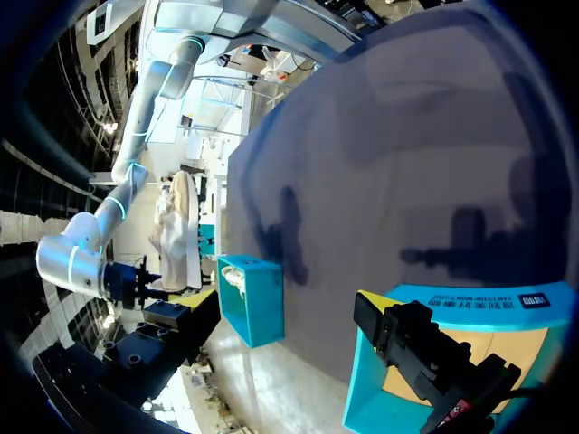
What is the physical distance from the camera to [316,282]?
1.654ft

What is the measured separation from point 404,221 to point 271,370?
3121 mm

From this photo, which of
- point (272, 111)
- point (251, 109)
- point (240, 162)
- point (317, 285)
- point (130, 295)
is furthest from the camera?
point (251, 109)

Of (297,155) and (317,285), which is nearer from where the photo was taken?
(317,285)

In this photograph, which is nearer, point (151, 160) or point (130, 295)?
point (130, 295)

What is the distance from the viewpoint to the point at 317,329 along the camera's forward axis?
1.597 ft

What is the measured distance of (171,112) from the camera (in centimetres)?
158.9

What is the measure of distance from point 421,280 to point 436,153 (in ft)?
0.754

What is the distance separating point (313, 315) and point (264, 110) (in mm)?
2811

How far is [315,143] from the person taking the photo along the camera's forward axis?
51.3 cm

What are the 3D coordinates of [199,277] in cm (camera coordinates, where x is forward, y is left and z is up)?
(36.3, 18.7, -11.8)

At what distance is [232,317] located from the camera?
0.798 m

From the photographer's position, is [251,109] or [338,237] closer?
[338,237]

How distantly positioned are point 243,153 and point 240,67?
2.591 metres

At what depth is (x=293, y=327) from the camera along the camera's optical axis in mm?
586

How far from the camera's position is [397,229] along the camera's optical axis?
0.320 meters

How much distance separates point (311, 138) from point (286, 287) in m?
0.485

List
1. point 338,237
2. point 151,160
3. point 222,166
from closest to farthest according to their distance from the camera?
point 338,237
point 222,166
point 151,160

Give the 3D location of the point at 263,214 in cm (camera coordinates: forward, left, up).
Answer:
(76.3, 9.6, 2.7)

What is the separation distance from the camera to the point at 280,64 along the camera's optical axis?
1774 mm

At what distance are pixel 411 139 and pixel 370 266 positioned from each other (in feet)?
0.889

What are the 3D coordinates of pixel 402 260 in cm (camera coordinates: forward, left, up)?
(30.9, -21.5, -7.4)

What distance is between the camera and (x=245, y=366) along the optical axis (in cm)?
328.1
